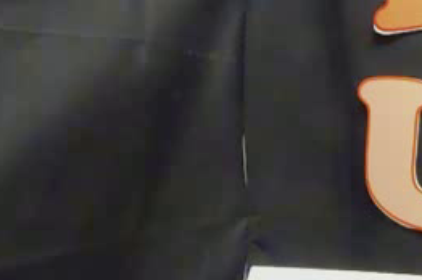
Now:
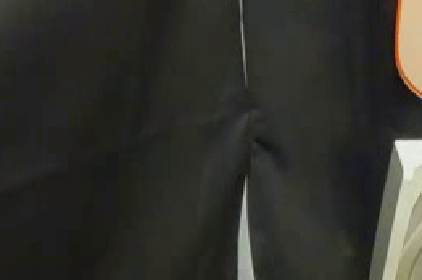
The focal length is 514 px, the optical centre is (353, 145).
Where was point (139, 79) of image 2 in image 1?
[142, 188]
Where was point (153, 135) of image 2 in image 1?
[154, 233]
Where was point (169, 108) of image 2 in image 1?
[170, 211]
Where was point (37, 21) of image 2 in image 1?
[55, 145]
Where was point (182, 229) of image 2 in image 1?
out of view
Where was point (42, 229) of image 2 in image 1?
out of view
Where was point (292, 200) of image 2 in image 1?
out of view
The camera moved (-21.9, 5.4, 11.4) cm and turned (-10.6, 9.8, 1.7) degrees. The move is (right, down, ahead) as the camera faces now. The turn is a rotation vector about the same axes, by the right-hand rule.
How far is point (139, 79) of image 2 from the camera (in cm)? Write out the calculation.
In image 1: (142, 188)
Lens distortion: too large to triangulate
Depth by eye ≈ 68.3 cm
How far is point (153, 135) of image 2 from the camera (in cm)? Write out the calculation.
In image 1: (154, 233)
Lens distortion: too large to triangulate
Depth by eye ≈ 72.7 cm
